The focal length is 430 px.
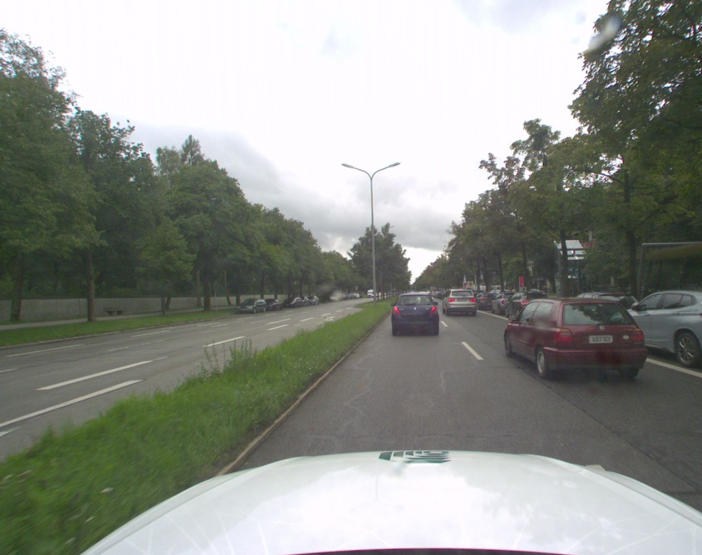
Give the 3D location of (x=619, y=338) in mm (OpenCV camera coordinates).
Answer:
(4004, 890, 5862)

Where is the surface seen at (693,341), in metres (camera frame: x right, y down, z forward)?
(6.53, 1.19, 7.29)

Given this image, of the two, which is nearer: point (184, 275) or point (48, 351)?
point (48, 351)

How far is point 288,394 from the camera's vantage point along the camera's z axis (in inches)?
214

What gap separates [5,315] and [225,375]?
36.4m

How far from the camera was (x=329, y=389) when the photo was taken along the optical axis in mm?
6858

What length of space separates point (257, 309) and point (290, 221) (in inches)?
1287

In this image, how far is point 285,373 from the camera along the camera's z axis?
6391mm

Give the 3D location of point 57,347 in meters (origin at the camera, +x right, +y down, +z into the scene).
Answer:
(-10.56, 2.57, 17.26)

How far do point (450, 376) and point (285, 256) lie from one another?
46.5 meters

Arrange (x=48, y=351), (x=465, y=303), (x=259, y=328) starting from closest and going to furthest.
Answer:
(x=48, y=351) → (x=259, y=328) → (x=465, y=303)

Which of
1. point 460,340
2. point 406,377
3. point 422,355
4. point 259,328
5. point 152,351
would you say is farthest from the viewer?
point 259,328

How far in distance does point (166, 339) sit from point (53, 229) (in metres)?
9.43

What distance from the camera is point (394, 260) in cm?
5233

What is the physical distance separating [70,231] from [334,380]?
19.8 m

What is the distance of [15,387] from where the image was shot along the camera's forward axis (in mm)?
8750

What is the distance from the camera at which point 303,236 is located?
238 ft

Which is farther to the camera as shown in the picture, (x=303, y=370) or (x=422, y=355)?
(x=422, y=355)

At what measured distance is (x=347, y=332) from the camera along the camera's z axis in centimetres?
1213

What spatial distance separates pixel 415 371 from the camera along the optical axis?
792 centimetres

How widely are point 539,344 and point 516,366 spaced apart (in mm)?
1308

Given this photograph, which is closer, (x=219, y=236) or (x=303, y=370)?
(x=303, y=370)

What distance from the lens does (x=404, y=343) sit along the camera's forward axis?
12.2 m
